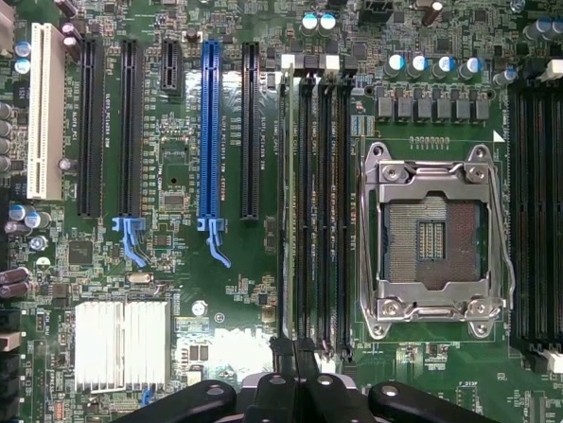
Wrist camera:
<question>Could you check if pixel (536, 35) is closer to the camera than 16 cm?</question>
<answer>No.</answer>
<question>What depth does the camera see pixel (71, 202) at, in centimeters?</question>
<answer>I'd estimate 19 cm.</answer>
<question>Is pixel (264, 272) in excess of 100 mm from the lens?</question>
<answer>Yes.</answer>
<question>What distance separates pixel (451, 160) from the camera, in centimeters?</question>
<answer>20 cm or so.</answer>
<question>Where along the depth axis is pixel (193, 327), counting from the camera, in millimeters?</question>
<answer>Depth: 192 mm.</answer>
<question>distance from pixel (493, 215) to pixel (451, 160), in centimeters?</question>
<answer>Best guess: 4 cm.</answer>
